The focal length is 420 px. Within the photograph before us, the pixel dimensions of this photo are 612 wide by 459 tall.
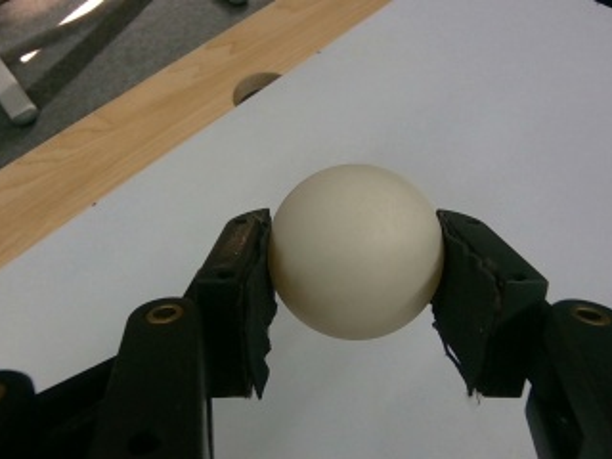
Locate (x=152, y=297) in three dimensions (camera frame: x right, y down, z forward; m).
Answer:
(-0.088, 0.039, 0.239)

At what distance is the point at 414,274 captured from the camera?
7.5cm

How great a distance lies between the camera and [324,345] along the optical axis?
0.22 meters

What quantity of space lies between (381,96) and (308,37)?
0.360 feet

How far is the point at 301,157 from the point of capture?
0.28 metres

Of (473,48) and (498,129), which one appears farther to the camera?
(473,48)

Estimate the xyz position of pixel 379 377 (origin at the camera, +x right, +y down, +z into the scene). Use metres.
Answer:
(0.038, 0.076, 0.212)

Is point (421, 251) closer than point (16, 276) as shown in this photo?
Yes

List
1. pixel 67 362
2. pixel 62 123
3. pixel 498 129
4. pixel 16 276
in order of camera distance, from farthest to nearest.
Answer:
1. pixel 62 123
2. pixel 498 129
3. pixel 16 276
4. pixel 67 362

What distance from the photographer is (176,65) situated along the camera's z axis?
0.36 meters

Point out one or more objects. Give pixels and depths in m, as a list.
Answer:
- cream-white ball (354, 253): 0.073 m

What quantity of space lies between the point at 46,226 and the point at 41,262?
47 millimetres

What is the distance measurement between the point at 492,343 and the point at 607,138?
0.918 feet

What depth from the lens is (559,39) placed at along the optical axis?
12.45 inches

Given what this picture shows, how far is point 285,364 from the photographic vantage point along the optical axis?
0.22 meters

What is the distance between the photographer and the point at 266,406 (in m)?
0.21

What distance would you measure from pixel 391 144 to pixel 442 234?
20.8cm

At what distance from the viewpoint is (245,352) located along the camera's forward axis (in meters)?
0.08
